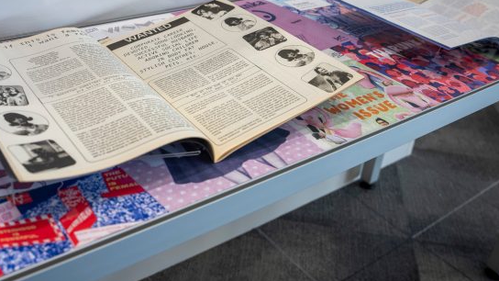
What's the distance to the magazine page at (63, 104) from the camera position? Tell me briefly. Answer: The depth is 65.6 cm.
